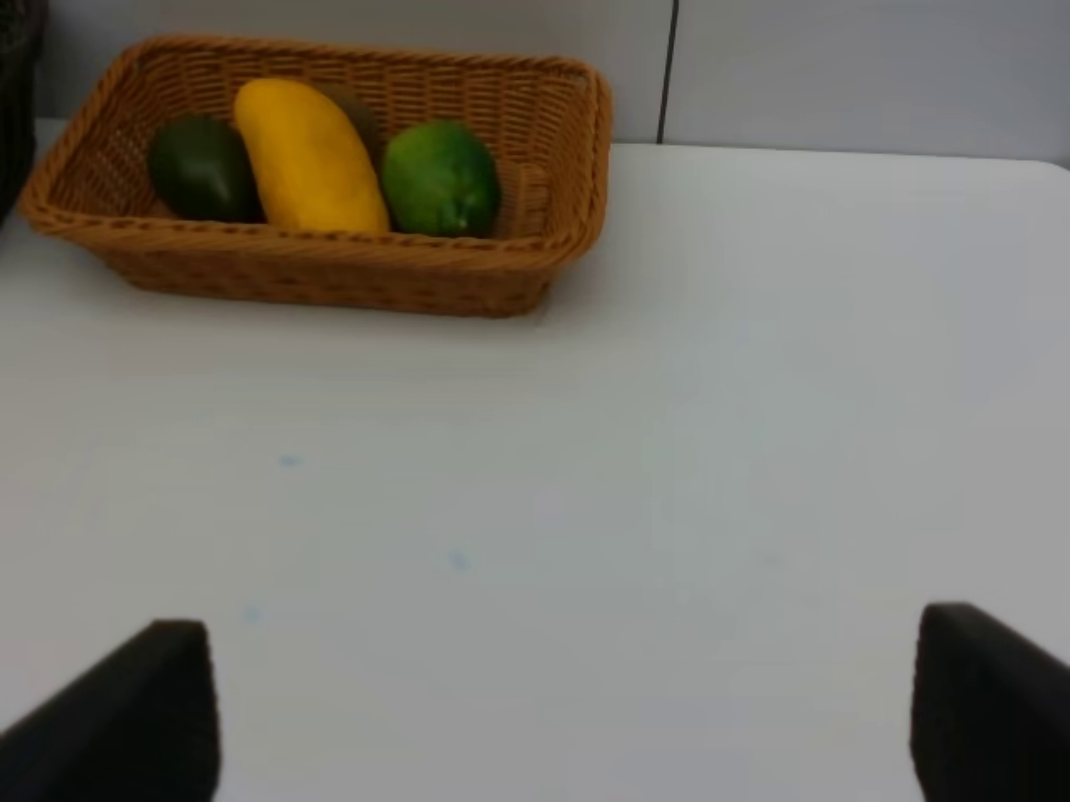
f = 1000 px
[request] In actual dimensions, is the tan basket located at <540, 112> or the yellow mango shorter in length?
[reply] the yellow mango
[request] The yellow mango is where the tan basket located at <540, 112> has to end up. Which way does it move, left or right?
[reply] left
